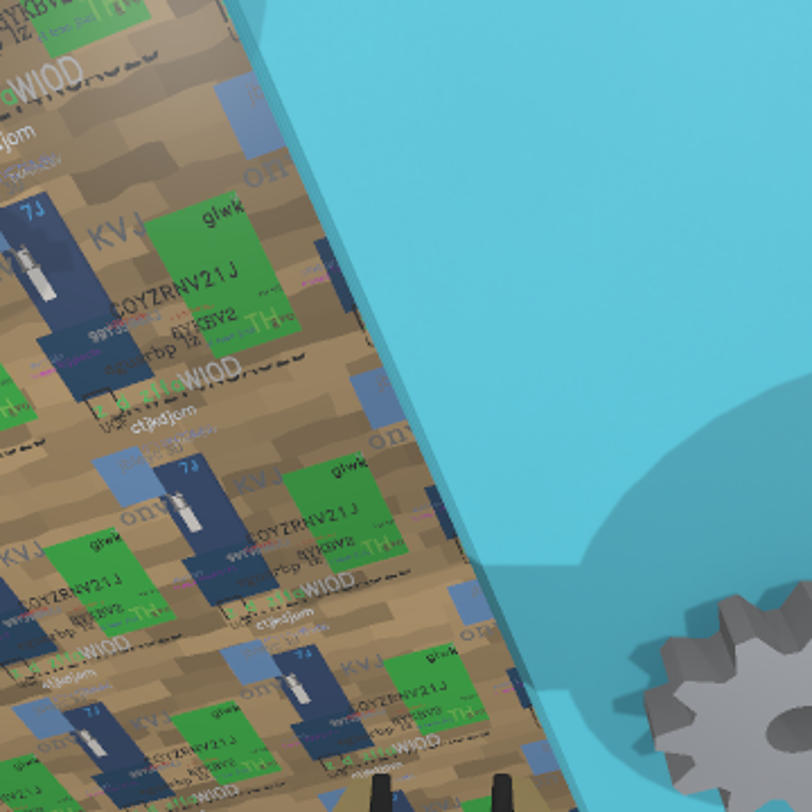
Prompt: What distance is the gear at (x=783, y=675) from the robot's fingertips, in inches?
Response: Distance is 2.0 inches.

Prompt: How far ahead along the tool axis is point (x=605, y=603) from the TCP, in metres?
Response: Looks like 0.022 metres.

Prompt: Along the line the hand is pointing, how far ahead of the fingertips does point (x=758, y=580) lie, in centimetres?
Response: Roughly 2.3 centimetres.

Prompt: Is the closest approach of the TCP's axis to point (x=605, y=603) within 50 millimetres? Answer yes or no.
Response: yes

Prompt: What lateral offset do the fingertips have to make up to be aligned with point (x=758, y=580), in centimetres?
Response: 4.6 centimetres right.

